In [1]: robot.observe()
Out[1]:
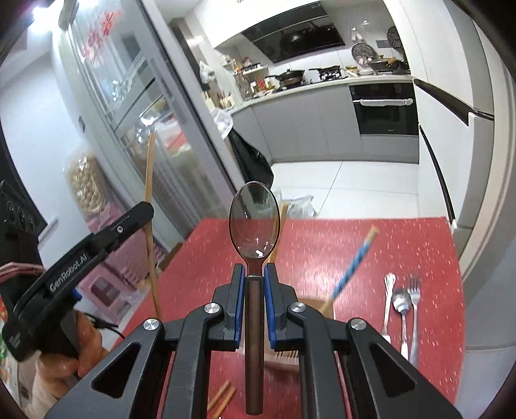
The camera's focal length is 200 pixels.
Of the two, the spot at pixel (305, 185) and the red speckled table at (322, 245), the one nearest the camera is the red speckled table at (322, 245).
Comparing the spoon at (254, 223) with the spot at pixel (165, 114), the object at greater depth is the spot at pixel (165, 114).
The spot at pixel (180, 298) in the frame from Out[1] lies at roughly 453 mm from the camera.
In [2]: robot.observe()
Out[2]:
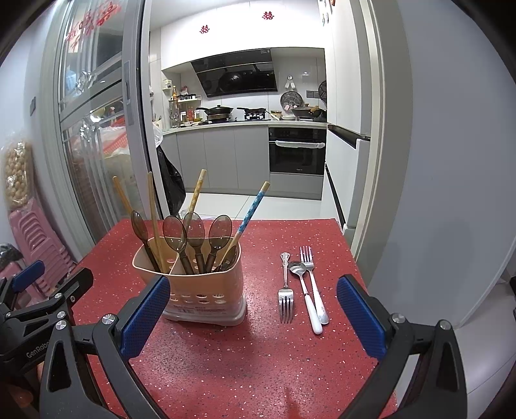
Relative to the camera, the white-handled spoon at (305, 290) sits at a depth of 345 mm.
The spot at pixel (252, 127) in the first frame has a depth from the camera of 2001 mm.
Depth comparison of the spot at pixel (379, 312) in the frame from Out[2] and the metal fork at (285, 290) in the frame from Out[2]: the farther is the metal fork at (285, 290) in the frame from Out[2].
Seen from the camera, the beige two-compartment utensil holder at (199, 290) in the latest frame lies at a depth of 250 mm.
